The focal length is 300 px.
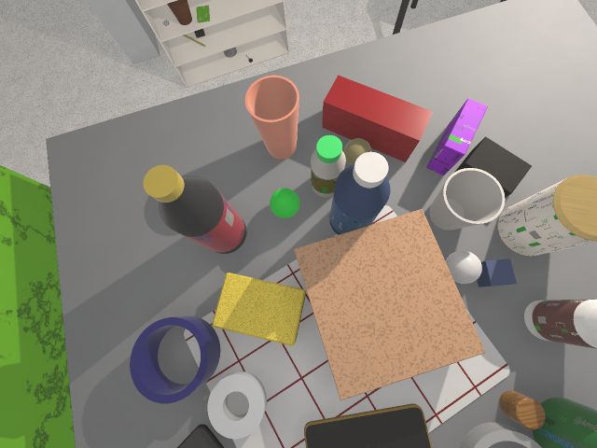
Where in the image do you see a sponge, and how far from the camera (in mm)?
(259,309), 376 mm

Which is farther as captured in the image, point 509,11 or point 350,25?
point 350,25

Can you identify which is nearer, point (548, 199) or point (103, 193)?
point (548, 199)

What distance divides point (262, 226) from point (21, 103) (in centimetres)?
184.1

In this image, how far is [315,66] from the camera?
0.51 meters

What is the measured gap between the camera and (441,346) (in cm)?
32.3

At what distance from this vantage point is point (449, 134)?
0.40m

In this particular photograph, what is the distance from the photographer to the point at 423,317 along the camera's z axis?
0.33 m

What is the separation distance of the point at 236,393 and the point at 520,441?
333 millimetres

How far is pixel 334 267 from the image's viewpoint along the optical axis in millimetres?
351

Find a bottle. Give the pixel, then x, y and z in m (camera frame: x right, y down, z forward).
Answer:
[326, 165], at (0.034, -0.070, 0.362)

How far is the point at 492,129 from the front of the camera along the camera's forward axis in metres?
0.46

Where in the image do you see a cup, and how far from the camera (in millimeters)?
(467, 200), 415 millimeters

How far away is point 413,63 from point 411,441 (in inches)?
21.50

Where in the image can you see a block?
(374,118)

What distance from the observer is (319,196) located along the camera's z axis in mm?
450

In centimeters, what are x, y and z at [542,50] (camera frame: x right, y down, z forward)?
(40.2, -28.5, 49.5)

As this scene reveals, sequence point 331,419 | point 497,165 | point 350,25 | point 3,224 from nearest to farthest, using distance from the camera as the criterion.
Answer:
point 331,419
point 497,165
point 3,224
point 350,25

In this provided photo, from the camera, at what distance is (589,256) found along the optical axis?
0.41 m

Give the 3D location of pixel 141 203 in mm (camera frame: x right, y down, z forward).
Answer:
(-242, -31, 462)

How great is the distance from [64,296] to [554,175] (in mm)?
731
